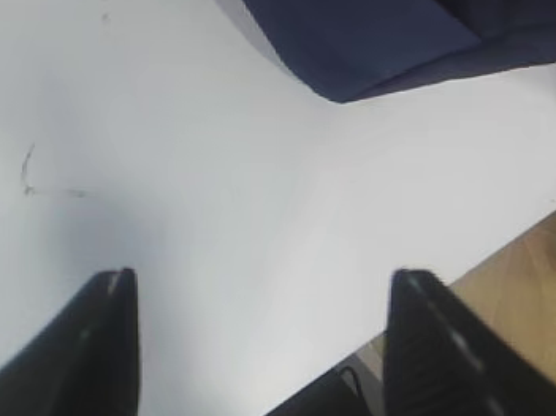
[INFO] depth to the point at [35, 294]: 0.323 m
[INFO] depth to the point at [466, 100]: 0.405 m
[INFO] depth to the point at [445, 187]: 0.405 m
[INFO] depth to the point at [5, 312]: 0.319 m
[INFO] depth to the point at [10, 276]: 0.318 m
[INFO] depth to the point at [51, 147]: 0.319 m
